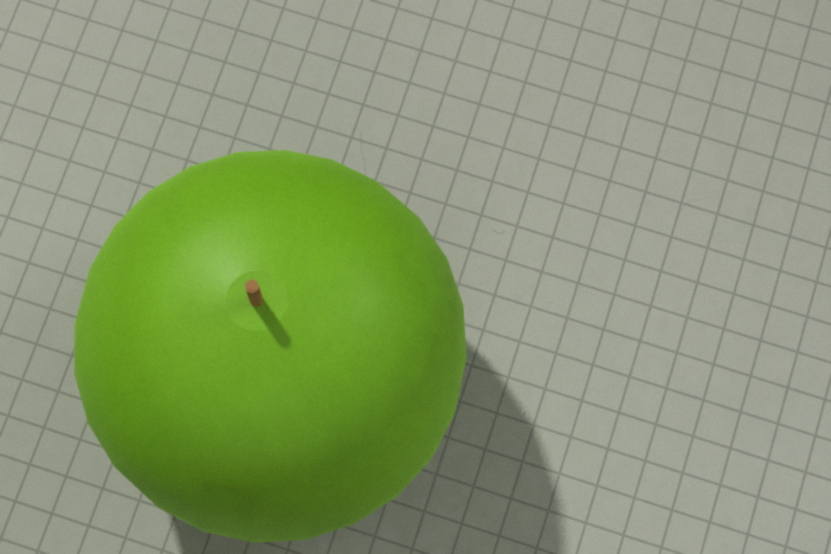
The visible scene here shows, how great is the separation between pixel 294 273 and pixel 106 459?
9.0 centimetres

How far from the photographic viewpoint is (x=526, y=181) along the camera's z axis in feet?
1.298

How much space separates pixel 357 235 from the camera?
0.321 metres

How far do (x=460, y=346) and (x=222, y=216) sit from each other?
55mm

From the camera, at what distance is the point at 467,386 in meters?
0.383

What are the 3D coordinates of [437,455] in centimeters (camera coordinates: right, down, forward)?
(0.5, 4.0, 37.9)

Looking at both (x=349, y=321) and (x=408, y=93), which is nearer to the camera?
(x=349, y=321)

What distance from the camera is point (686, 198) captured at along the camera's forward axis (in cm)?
39.5

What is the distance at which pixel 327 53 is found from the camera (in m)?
0.404

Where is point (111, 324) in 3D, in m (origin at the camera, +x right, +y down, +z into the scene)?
(-0.058, 0.009, 0.320)

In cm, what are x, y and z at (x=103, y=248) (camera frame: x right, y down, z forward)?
(-6.2, -0.6, 33.6)

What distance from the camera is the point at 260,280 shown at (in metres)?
0.313

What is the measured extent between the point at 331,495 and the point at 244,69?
0.124 m

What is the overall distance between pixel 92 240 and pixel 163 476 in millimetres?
88

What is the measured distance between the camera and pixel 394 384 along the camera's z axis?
1.043ft

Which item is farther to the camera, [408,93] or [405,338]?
[408,93]

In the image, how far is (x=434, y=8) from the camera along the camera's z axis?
0.407m

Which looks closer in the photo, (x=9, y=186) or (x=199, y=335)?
(x=199, y=335)

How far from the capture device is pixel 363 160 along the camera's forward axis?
15.62 inches
